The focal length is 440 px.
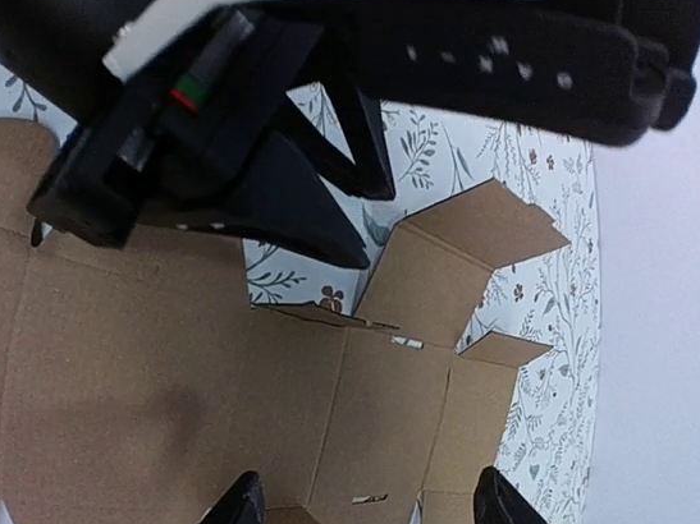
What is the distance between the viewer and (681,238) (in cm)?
41.8

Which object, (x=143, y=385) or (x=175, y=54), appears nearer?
(x=175, y=54)

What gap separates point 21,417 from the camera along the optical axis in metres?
0.132

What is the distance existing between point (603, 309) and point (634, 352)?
0.240 ft

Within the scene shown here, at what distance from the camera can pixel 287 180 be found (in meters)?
0.100

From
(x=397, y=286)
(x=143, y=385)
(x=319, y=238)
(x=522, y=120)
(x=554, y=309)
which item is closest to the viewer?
(x=522, y=120)

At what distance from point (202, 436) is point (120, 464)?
41 mm

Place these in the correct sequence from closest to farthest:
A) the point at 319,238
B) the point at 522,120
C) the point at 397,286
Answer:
the point at 522,120, the point at 319,238, the point at 397,286

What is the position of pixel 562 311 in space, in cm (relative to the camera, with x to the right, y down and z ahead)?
(22.5, 5.2, 42.4)

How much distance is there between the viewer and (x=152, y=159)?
0.080m

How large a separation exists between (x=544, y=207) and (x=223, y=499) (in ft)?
1.275

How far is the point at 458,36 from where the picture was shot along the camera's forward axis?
0.047 metres

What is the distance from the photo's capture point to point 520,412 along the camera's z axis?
0.374 metres

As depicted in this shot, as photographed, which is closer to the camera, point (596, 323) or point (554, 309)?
point (554, 309)

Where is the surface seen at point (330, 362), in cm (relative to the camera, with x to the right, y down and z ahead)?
(-1.0, 5.4, 23.1)

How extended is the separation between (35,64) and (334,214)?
0.086 m

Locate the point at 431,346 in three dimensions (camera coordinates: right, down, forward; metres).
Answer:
(0.054, 0.057, 0.283)

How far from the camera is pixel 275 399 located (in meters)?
0.209

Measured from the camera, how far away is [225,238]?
0.191 metres

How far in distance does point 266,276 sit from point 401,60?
0.161 m

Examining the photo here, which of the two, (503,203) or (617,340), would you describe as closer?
(503,203)

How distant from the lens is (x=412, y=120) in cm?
26.5

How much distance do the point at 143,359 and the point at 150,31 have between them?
0.142m
